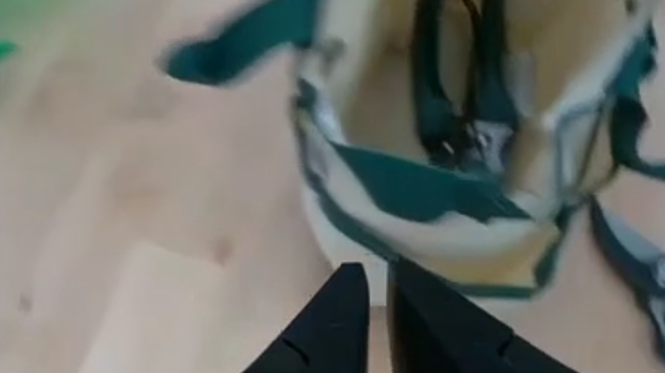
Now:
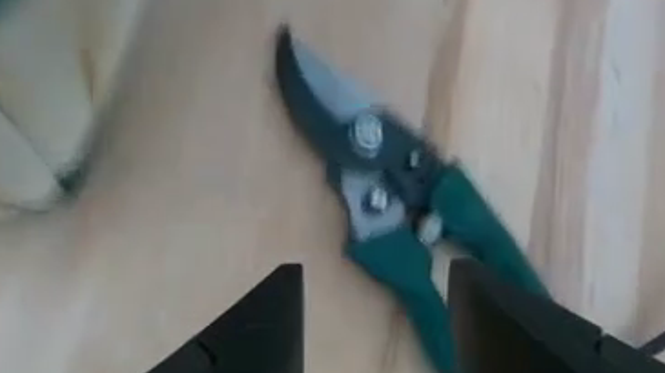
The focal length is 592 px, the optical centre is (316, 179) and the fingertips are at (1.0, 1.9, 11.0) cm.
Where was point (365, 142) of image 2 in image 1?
out of view
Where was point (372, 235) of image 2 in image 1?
out of view
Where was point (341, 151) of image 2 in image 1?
[649, 283]
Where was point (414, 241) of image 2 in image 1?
out of view
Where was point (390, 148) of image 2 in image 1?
out of view
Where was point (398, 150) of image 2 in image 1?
out of view
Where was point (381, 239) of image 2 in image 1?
out of view
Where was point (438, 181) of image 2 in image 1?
out of view
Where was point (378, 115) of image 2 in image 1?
out of view
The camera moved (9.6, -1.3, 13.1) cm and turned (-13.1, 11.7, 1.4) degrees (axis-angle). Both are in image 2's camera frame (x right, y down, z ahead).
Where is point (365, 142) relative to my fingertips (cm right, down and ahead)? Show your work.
Match in image 1: out of view, so can't triangulate
Estimated depth ≈ 19.7 cm
Right of the camera = (x − centre x) × depth / focal length = (365 − 316) × 19.7 / 592 = 1.6 cm
Down from the camera = (y − centre y) × depth / focal length = (142 − 179) × 19.7 / 592 = -1.2 cm
From the fingertips = (right, down, depth) − fingertips = (1.6, -1.2, 19.7) − (1.0, 1.9, 11.0) = (0.6, -3.1, 8.7) cm
Between the fingers? no
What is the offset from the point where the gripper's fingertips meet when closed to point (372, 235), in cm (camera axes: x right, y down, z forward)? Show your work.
Match in image 1: out of view, so can't triangulate
Estimated depth ≈ 19.4 cm
Right of the camera = (x − centre x) × depth / focal length = (372 − 316) × 19.4 / 592 = 1.8 cm
Down from the camera = (y − centre y) × depth / focal length = (235 − 179) × 19.4 / 592 = 1.8 cm
From the fingertips = (right, down, depth) − fingertips = (1.8, 1.8, 19.4) − (1.0, 1.9, 11.0) = (0.8, -0.1, 8.4) cm
Between the fingers? no
